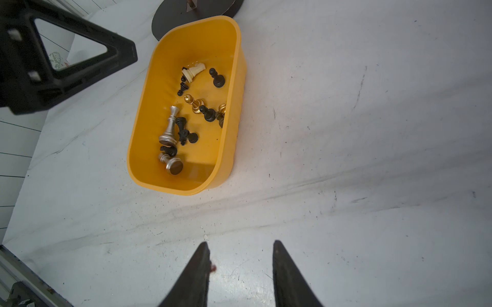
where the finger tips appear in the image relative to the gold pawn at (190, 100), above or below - below
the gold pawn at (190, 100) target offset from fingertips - 85 millimetres to the left, 32 millimetres up, 237 millimetres forward
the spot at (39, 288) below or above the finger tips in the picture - below
